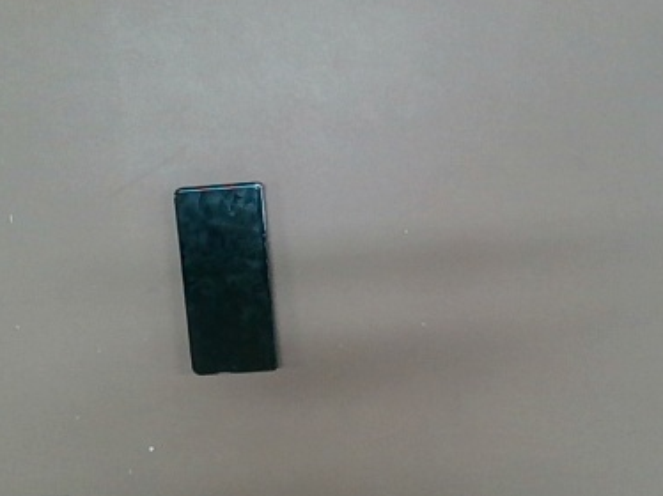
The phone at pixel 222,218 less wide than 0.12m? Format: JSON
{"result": true}
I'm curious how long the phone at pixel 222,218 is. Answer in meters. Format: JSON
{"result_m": 0.156}
